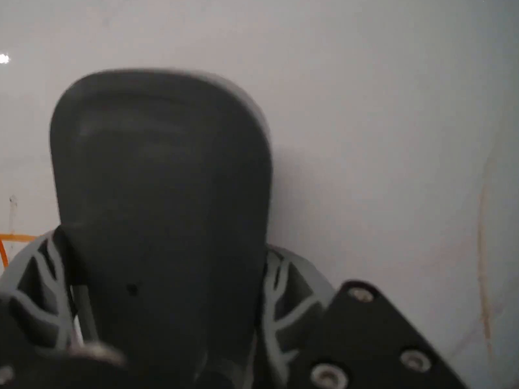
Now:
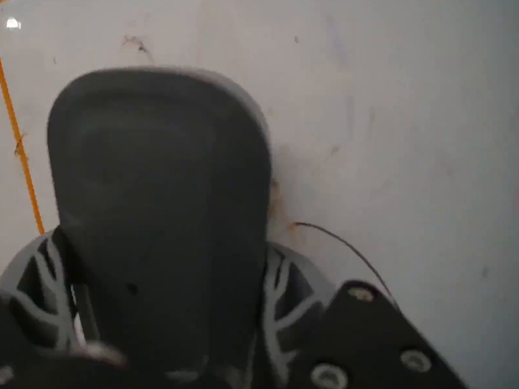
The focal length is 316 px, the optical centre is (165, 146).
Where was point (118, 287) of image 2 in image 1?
on the gripper
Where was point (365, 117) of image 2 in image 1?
out of view
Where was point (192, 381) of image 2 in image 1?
on the gripper
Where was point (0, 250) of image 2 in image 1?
out of view
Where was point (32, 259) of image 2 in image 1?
on the gripper
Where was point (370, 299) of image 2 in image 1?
on the gripper
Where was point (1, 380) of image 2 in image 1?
on the gripper
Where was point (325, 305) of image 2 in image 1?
on the gripper
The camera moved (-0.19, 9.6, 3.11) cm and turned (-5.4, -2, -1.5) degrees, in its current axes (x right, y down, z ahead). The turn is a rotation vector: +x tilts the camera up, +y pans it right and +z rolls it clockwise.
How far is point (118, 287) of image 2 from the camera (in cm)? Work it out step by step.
Match in image 1: it moves with the camera, so can't triangulate
Depth by eye ≈ 9.2 cm
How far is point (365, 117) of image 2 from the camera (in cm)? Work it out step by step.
Match in image 1: out of view, so can't triangulate
Depth by eye ≈ 8.2 cm
